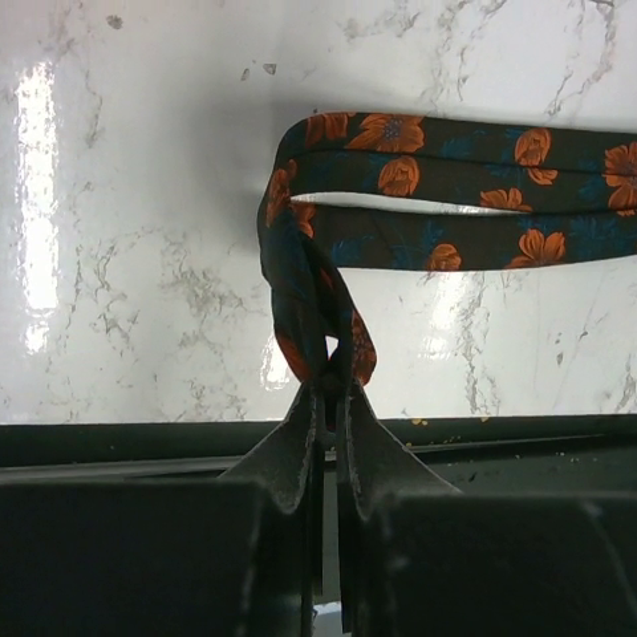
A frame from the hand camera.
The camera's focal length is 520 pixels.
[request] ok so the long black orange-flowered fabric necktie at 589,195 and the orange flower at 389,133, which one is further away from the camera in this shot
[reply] long black orange-flowered fabric necktie
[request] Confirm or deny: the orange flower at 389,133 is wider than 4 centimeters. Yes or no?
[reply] No.
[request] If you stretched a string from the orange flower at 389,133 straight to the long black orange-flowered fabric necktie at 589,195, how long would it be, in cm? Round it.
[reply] 14
